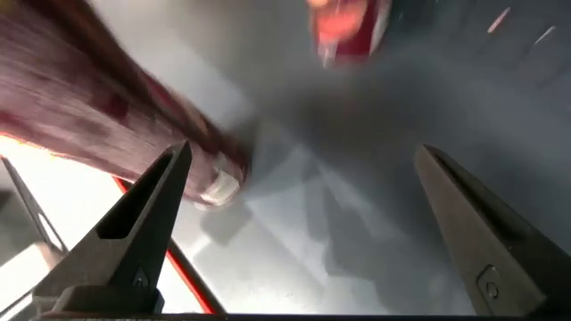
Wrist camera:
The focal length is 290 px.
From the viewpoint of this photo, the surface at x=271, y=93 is 304 millimeters away.
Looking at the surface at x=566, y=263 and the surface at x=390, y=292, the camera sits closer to the surface at x=566, y=263.
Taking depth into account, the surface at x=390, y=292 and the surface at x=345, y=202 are 77 millimeters apart.
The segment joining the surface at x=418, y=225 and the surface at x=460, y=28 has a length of 173 millimeters.
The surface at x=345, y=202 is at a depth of 252 millimeters.
